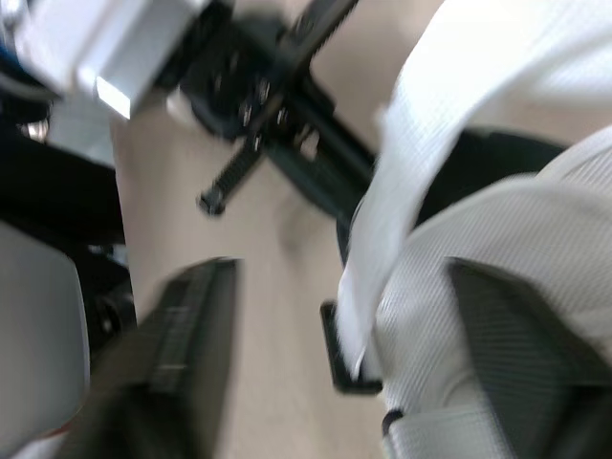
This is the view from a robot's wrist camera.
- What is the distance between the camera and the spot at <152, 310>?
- 7.2 centimetres
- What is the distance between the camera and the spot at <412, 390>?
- 10.3 centimetres
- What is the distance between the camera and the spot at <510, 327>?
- 7.3 centimetres
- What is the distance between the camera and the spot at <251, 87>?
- 13.3 centimetres
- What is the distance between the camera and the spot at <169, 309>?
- 6.9 centimetres
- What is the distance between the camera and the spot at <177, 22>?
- 9.3 centimetres
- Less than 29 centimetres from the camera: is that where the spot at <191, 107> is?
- Yes
